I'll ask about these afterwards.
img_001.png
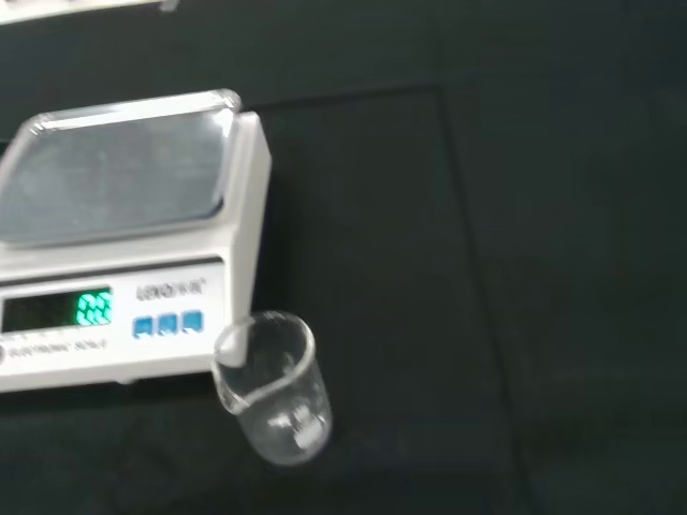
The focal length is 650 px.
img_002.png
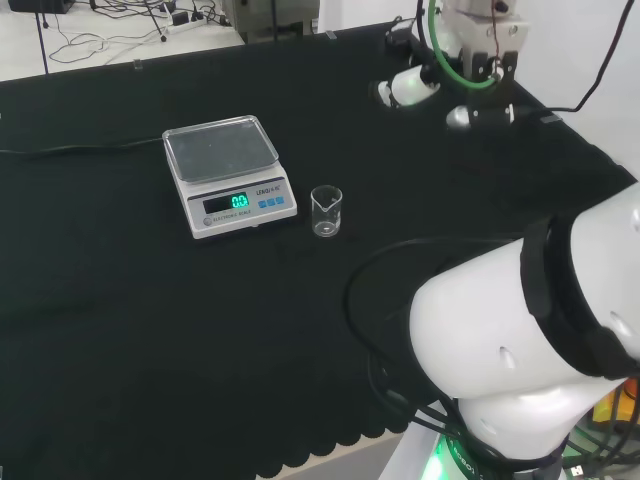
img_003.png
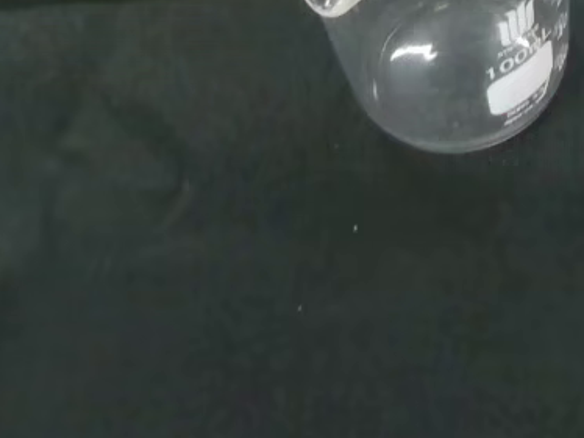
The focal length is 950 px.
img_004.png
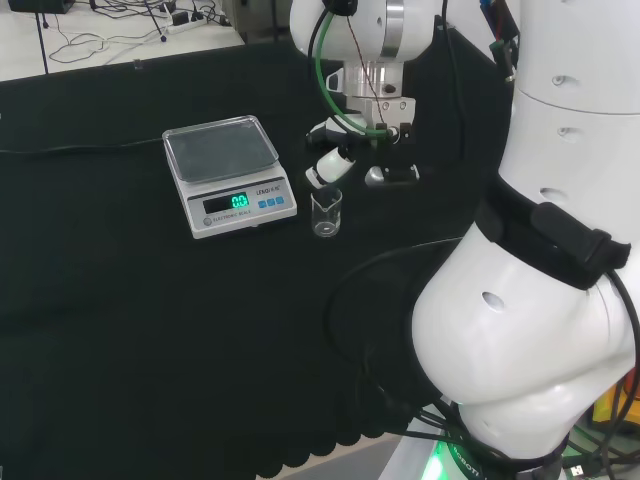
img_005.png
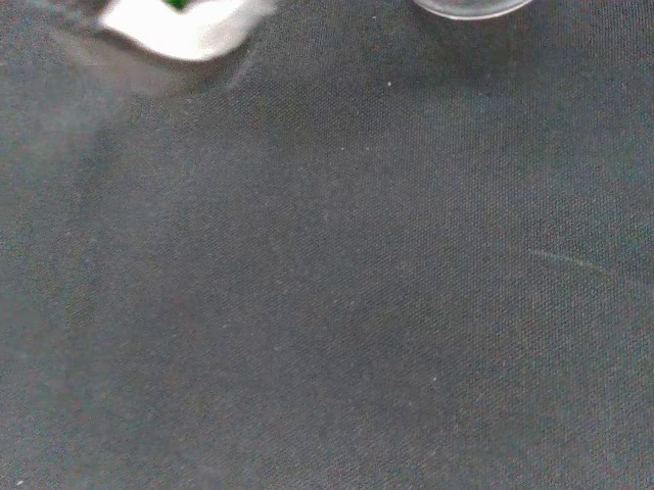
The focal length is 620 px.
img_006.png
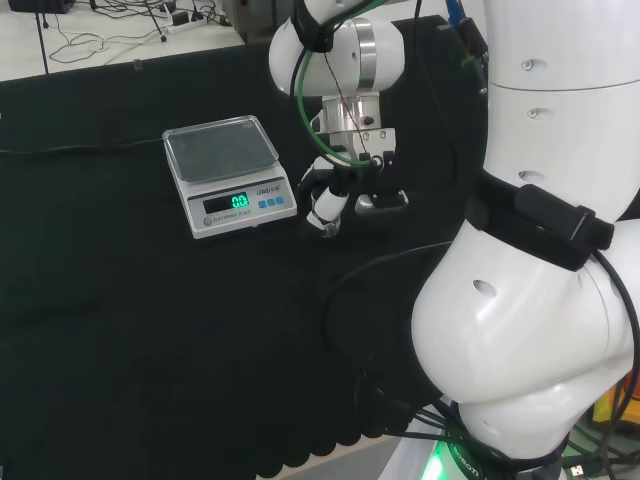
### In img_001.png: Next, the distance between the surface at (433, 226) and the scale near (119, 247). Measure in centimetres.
22.6

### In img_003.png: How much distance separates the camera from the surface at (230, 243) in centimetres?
22.0

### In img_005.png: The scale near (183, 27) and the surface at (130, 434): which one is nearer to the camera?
surface at (130, 434)

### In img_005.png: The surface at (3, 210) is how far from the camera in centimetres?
18.8

